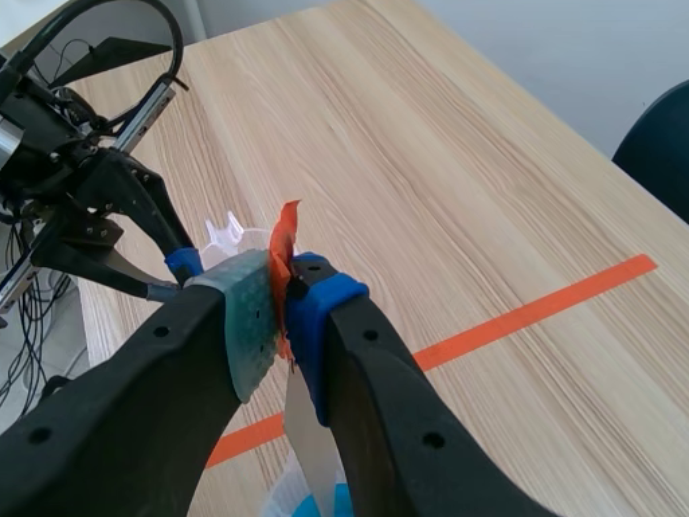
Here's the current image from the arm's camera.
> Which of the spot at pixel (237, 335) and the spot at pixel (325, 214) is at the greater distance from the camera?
The spot at pixel (325, 214)
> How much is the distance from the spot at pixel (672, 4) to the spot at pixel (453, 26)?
40.2 centimetres
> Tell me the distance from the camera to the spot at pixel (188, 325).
8.9 centimetres
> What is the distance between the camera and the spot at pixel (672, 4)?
89.5 centimetres
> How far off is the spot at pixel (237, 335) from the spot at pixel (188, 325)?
1.9 centimetres
